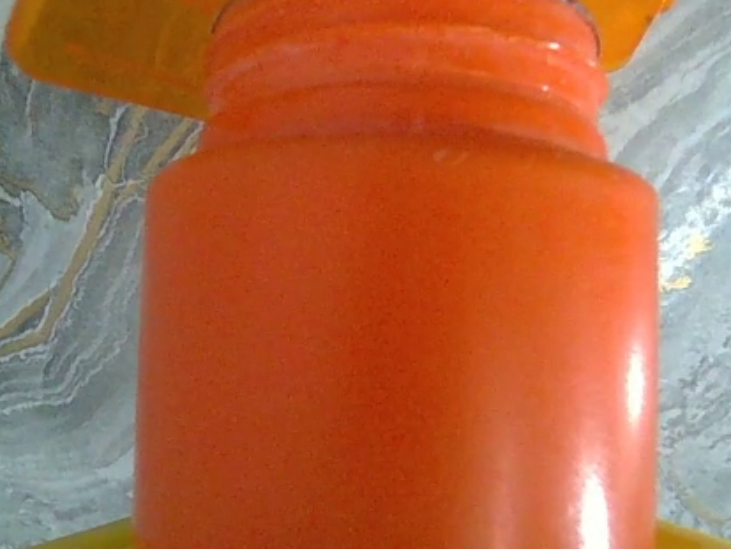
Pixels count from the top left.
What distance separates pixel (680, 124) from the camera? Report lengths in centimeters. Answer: 11.6 cm or so.
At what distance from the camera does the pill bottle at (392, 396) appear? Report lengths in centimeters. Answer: I'd estimate 5.5 cm.
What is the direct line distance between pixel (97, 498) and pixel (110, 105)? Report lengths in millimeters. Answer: Estimated: 76 mm.
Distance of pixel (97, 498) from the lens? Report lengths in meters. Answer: Roughly 0.136 m from the viewpoint.
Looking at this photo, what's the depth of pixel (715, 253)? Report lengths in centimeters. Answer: It's 12.2 cm away.
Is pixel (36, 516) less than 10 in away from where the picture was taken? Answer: Yes
